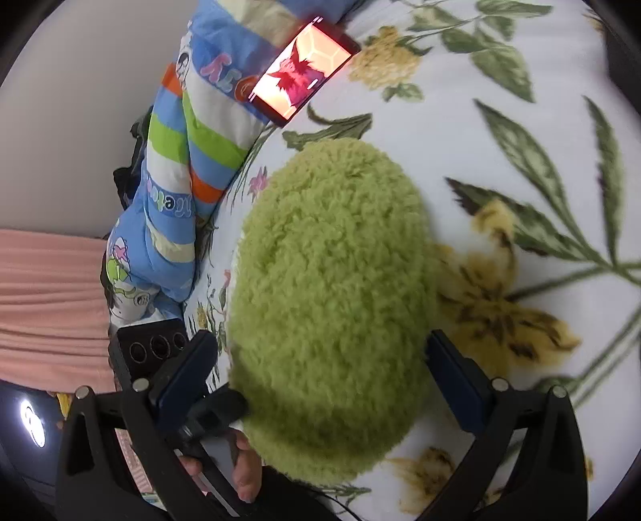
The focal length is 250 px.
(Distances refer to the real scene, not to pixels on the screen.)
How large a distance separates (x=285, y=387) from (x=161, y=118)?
463 mm

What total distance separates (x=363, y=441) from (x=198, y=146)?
1.364 ft

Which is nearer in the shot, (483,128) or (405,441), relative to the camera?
(483,128)

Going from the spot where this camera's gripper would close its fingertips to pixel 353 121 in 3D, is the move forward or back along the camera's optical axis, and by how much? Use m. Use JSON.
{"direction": "forward", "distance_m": 0.076}

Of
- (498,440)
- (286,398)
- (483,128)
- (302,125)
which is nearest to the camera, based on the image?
(498,440)

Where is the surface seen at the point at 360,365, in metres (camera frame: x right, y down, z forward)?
(0.015, 0.041, 0.091)

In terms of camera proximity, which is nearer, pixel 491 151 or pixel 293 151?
pixel 491 151

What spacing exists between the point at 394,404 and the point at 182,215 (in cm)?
46.2

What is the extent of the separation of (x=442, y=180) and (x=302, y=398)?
0.150 meters

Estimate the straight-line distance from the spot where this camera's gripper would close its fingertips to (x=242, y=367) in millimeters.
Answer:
48

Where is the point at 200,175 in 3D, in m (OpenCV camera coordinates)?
(-0.213, -0.153, 0.373)

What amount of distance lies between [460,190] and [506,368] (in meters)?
0.112

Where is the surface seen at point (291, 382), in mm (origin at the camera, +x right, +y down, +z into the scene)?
(-13, 50, 94)

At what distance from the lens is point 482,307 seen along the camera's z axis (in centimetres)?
12.0

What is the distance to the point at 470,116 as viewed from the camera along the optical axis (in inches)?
4.83

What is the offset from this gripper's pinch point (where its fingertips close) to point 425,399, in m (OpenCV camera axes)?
(0.069, 0.056, 0.010)

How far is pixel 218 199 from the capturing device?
447mm

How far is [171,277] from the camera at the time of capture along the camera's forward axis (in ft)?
1.602

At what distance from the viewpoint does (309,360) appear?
0.303 ft

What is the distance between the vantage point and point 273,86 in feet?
0.844

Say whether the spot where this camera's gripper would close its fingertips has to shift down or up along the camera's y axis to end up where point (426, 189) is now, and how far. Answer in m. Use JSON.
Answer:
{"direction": "up", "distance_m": 0.087}

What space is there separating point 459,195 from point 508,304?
0.238 feet

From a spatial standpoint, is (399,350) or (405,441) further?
(405,441)

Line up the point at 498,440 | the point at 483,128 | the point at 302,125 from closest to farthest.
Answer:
1. the point at 498,440
2. the point at 483,128
3. the point at 302,125

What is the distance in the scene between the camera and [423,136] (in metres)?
0.152

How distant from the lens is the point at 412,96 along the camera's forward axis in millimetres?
157

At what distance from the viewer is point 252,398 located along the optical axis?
0.335 ft
